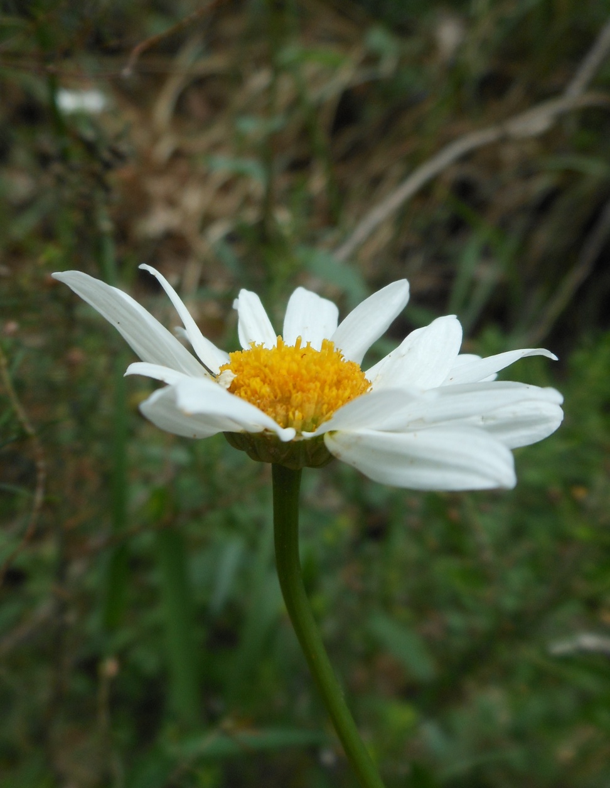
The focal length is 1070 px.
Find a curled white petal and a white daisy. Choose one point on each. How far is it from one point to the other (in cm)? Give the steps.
Curled white petal: pixel (427, 457), depth ≈ 8.5 cm
White daisy: pixel (333, 391), depth ≈ 9.7 cm
Difference in the image plane ≈ 0.9 cm
Depth difference = 9.7 − 8.5 = 1.2 cm
Total distance = √(difference in the image plane² + depth difference²) = √(0.9² + 1.2²) = 1.5 cm
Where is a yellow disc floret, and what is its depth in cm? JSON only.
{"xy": [295, 382], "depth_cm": 9.7}
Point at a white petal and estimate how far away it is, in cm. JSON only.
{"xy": [467, 404], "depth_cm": 8.9}
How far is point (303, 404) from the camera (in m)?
0.095
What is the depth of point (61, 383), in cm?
13.8
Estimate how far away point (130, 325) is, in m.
0.093
